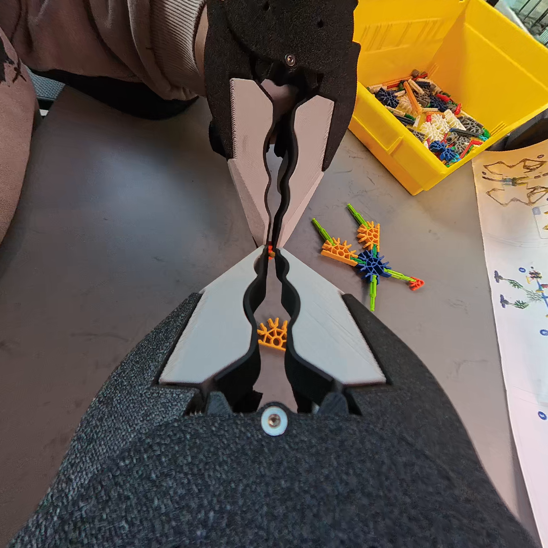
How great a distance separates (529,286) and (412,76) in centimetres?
39.4

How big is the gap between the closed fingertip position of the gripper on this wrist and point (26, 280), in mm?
177

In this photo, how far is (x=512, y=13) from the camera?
3389mm

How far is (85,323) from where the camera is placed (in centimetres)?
16.1

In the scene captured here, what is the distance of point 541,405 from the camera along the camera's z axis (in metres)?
0.21

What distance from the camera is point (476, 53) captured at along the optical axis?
1.200ft

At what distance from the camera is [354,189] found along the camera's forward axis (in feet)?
0.91

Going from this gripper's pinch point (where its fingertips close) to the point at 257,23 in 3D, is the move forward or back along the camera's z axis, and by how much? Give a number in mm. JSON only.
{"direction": "back", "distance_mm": 33}

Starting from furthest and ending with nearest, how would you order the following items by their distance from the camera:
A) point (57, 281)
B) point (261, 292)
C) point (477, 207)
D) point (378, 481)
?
point (477, 207), point (57, 281), point (261, 292), point (378, 481)

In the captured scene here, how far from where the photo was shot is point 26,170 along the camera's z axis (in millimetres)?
192

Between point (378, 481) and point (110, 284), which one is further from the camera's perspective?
point (110, 284)

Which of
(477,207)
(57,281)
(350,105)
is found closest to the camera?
(350,105)

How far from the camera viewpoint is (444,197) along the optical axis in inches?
12.18

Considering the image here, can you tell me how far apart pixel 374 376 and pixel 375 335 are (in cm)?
1.6

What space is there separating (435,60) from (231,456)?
2.037 ft

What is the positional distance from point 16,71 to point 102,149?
0.07 meters

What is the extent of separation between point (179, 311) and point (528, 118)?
0.34 meters

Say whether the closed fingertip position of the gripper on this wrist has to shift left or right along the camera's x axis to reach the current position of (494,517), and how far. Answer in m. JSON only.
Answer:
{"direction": "right", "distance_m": 0.040}

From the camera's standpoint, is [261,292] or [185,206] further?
[185,206]

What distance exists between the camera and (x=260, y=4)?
0.12 m

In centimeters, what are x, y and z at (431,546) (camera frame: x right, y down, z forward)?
(2.5, 4.3, 3.7)

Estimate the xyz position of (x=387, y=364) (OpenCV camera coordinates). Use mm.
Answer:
(34, 27, 69)

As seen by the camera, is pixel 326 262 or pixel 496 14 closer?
pixel 326 262

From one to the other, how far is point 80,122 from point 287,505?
1.058 ft

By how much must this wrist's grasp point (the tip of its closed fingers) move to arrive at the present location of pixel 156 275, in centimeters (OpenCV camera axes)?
(-9.4, 1.5, 3.2)

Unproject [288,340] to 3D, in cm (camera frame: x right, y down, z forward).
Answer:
(0.5, 2.2, 7.7)

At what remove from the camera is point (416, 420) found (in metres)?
0.06
